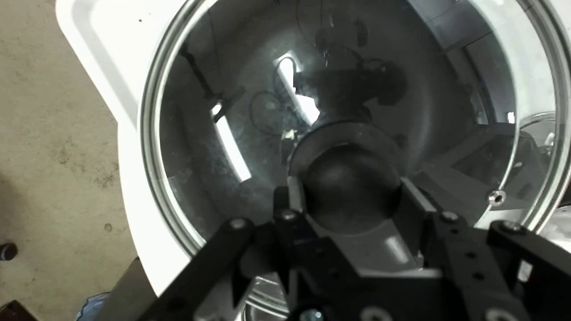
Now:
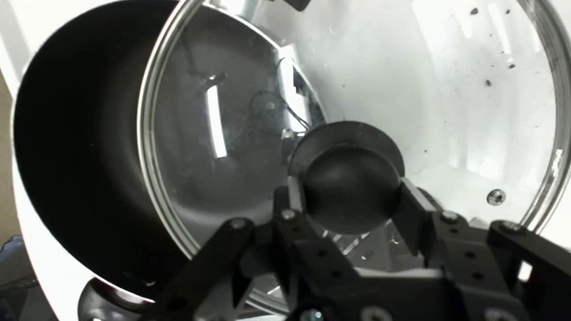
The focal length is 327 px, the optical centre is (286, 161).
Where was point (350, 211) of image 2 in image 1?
moved
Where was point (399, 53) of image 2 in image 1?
out of view
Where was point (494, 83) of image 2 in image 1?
out of view
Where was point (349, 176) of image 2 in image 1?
moved
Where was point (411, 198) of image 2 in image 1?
on the gripper
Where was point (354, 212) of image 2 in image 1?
moved
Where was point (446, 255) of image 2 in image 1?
on the gripper
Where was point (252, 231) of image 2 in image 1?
on the gripper
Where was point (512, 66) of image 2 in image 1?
out of view
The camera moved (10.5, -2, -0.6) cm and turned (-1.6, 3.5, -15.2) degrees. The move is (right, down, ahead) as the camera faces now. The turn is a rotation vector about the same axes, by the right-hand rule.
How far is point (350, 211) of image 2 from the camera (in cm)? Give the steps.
In image 1: it moved, so can't triangulate
Depth by eye ≈ 15.8 cm
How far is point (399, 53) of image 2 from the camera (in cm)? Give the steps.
In image 1: out of view, so can't triangulate
Depth by eye ≈ 29.8 cm
